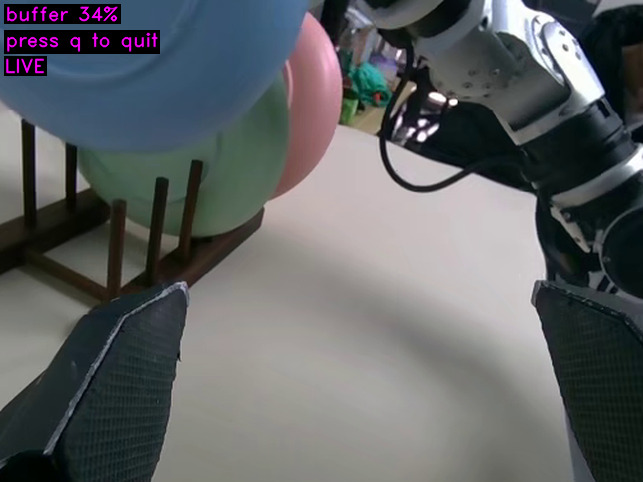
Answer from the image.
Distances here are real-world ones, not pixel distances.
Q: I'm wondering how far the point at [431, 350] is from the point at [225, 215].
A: approximately 16.5 cm
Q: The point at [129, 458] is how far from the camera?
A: approximately 7.1 cm
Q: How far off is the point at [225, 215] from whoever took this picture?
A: approximately 34.1 cm
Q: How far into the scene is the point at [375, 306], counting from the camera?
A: approximately 36.4 cm
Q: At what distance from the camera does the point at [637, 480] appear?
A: approximately 6.9 cm
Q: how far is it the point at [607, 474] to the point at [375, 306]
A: approximately 28.9 cm
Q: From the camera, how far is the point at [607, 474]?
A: approximately 7.6 cm
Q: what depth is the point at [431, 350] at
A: approximately 33.5 cm
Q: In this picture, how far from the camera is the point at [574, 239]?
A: approximately 32.3 cm
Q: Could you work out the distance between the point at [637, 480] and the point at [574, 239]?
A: approximately 28.2 cm
